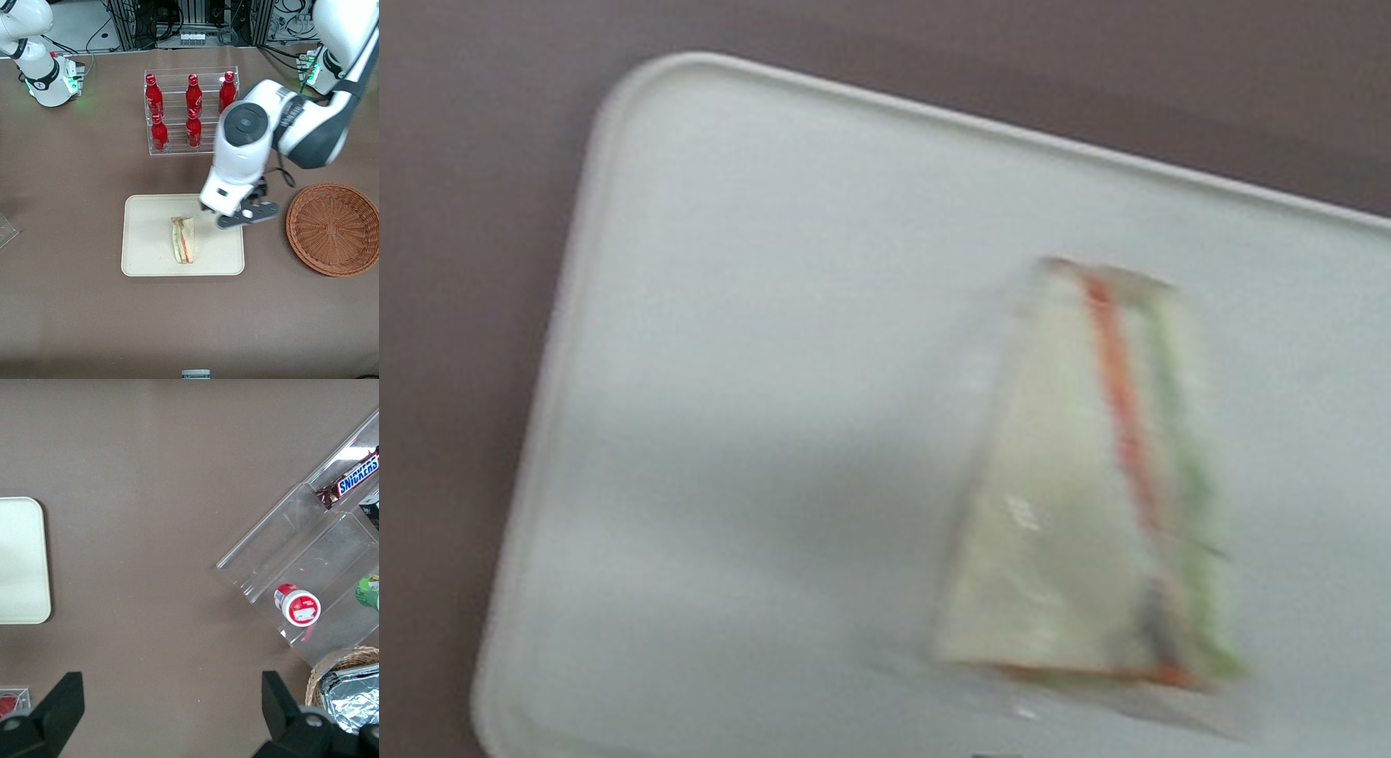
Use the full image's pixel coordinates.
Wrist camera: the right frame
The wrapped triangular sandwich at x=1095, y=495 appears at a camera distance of 43.5cm.
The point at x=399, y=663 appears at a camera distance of 41.4cm.
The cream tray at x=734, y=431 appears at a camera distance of 41.5cm.
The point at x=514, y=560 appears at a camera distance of 41.1cm.
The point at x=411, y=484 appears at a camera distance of 40.6cm.
